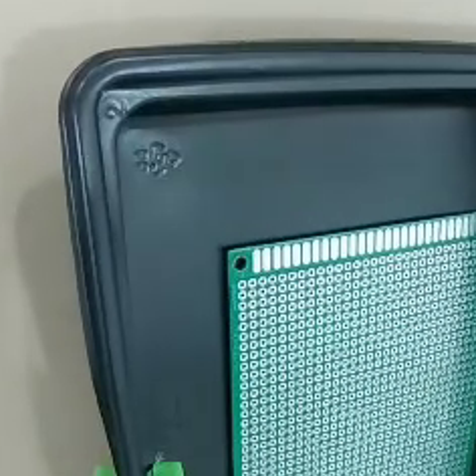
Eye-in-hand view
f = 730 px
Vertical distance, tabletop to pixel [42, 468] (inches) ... 0.0
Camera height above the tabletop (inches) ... 5.8
